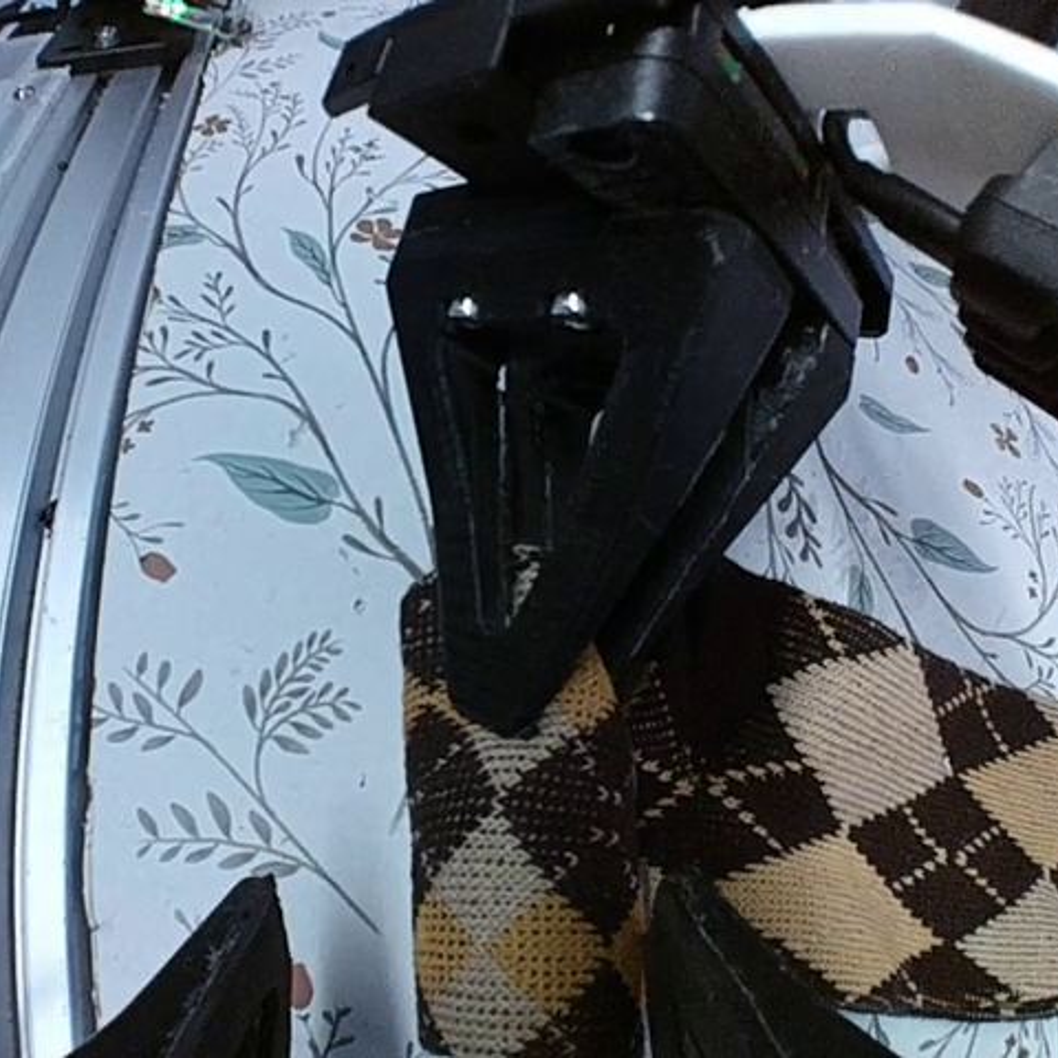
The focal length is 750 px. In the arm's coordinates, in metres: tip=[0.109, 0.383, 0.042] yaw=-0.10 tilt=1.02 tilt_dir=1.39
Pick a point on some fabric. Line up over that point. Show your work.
Fabric: pixel (924, 827)
Where the gripper would land: (469, 907)
Offset right in the picture ≈ 0.095 m
Offset up in the picture ≈ 0.007 m
Picture right, in the arm's axes = (cos(yaw), sin(yaw)) = (cos(-0.10), sin(-0.10)) = (0.995, -0.100)
Picture up, in the arm's axes = (-sin(yaw), cos(yaw)) = (0.100, 0.995)
Move = offset right × picture right + offset up × picture up = 0.095 × (0.995, -0.100) + 0.007 × (0.100, 0.995) = (0.095, -0.003) m
Target = tip + move = (0.109, 0.383) + (0.095, -0.003) = (0.204, 0.380) m
Length of the move = √(0.095² + (-0.003)²) = 0.095 m
Lined up already (within 0.02 m)? 0.095 ≥ 0.02, so no
